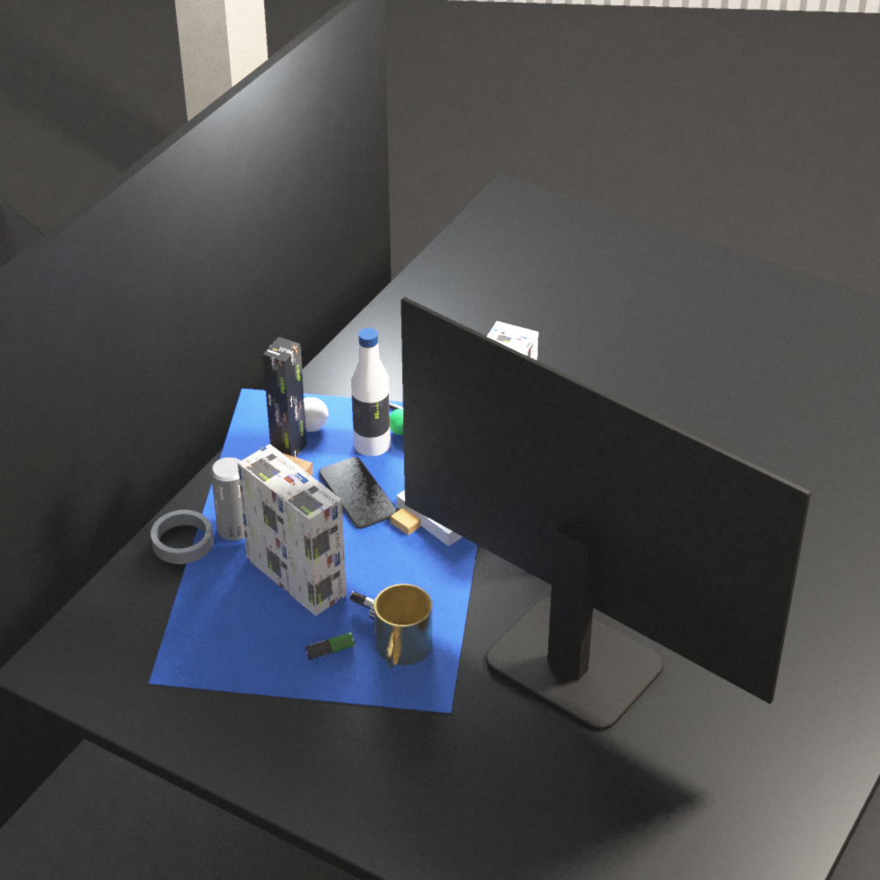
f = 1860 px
- What is the true 3D distance from the ball near (x=315, y=414) to the block near (x=406, y=521), in m? Reply in plain English.
- About 0.3 m.
- Could you work out the distance between the can near (x=227, y=499) and the box near (x=285, y=397), in m? Reply in plain English.
- 0.2 m or so.
- the camera and the can near (x=227, y=499) less than 7 m apart? True or false?
- true
- Distance from point (x=425, y=513) to point (x=733, y=416), in m? Reply in plain English.
- Approximately 0.7 m.
- Can you measure point (x=517, y=643) to point (x=614, y=553), in m? Reply in plain English.
- Best guess: 0.3 m.
